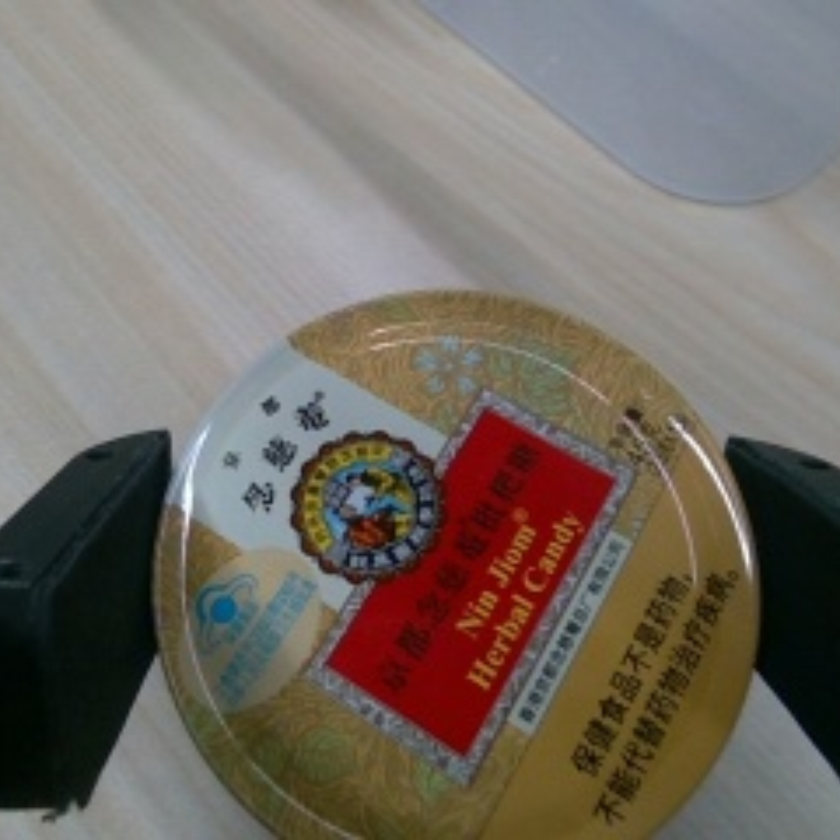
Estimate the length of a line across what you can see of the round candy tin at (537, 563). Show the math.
True size: about 6.3 cm
Opposite edges: (159, 563), (750, 563)
Size in the image = 750 - 159 = 591 px
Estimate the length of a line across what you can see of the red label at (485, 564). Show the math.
True size: about 3.2 cm
Opposite edges: (397, 707), (558, 449)
Size in the image = sqrt((558 - 397)^2 + (707 - 449)^2) = 304 px
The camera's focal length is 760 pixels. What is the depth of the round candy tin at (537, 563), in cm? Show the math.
Distance from the camera = focal length * true size / size in the image = 760 * 6.3 / 591 = 8.1 cm
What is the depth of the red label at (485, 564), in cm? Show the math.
Distance from the camera = focal length * true size / size in the image = 760 * 3.2 / 304 = 8.0 cm
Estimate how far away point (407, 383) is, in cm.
8.5
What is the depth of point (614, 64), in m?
0.184
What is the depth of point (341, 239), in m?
0.166
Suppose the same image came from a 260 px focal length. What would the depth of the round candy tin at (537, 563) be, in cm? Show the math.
Distance from the camera = focal length * true size / size in the image = 260 * 6.3 / 591 = 2.8 cm
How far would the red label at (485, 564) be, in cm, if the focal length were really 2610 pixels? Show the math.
Distance from the camera = focal length * true size / size in the image = 2610 * 3.2 / 304 = 27.5 cm
